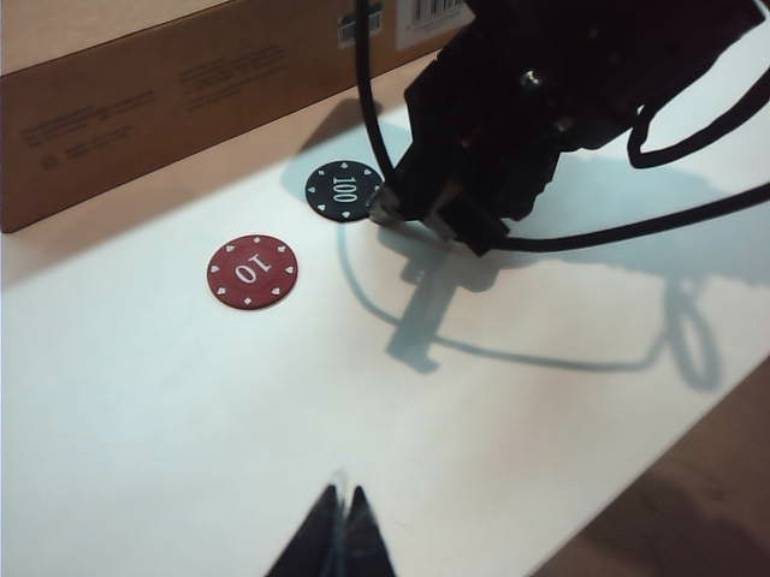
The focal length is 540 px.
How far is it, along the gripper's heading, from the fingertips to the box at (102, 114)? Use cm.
17.6
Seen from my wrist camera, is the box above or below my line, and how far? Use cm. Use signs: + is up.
3.1
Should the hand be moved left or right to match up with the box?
left
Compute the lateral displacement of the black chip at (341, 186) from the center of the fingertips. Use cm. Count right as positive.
-1.9
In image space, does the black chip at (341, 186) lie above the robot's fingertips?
yes
